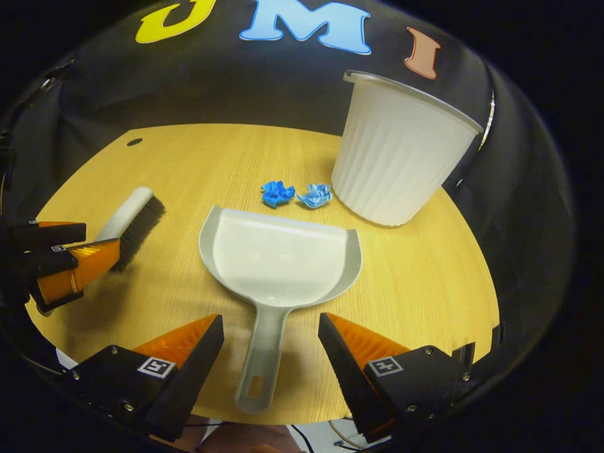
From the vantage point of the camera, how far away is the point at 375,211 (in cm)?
32.2

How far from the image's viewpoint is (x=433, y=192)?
269 millimetres

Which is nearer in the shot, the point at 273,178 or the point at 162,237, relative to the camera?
the point at 162,237

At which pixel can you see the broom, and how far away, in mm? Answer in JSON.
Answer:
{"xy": [131, 220], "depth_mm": 194}

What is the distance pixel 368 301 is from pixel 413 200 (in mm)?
184

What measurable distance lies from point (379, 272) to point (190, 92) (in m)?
0.703

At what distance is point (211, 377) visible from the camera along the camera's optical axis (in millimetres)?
141

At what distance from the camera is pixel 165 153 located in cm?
38.0

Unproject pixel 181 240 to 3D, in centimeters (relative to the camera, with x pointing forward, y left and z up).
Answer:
(24.4, 16.7, -2.1)

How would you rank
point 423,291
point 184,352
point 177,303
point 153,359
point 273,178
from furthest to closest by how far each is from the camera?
point 273,178 > point 423,291 > point 177,303 > point 184,352 > point 153,359

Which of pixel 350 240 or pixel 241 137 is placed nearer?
pixel 350 240

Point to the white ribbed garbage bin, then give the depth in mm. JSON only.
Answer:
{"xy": [398, 154], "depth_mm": 227}

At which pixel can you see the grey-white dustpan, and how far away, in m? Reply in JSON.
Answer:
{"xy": [279, 258], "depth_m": 0.260}

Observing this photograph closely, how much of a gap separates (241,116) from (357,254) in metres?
0.552

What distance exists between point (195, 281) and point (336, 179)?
30.0 cm

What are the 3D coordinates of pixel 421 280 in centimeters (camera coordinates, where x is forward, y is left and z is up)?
(28.4, -20.4, -9.8)

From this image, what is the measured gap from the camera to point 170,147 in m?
0.400

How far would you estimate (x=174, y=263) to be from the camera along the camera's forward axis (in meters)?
0.219

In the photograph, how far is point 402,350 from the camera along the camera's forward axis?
0.087 meters

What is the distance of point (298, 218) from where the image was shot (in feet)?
1.051
